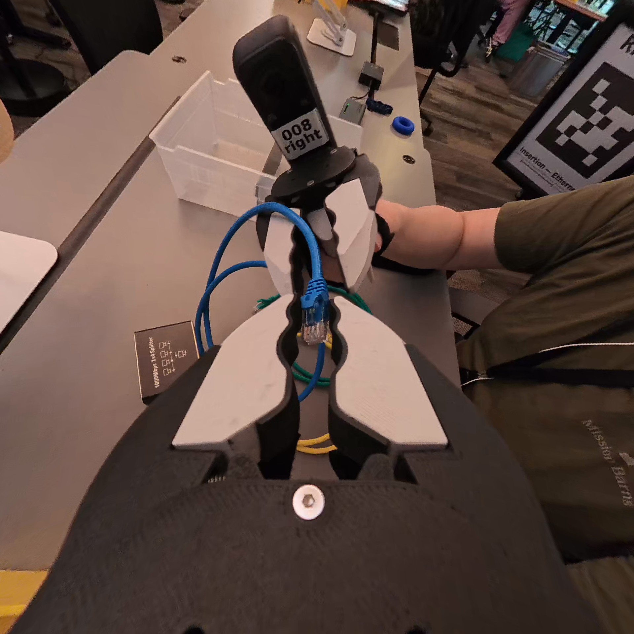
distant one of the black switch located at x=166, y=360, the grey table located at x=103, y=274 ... the grey table
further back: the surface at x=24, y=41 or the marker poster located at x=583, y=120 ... the surface at x=24, y=41
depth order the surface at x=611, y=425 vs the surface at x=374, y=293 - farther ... the surface at x=374, y=293
